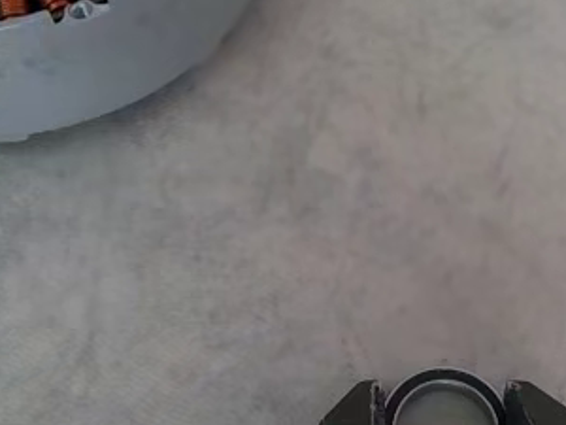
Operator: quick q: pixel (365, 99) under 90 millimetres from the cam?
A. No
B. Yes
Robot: A
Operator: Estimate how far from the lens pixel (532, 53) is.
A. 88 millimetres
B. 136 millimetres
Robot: B
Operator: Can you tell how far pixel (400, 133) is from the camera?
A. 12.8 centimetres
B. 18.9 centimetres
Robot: A
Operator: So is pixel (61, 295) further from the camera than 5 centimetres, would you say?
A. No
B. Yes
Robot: B
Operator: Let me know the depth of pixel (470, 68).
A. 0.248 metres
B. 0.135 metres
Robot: B
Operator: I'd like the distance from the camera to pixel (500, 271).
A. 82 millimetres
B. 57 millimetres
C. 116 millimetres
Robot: C
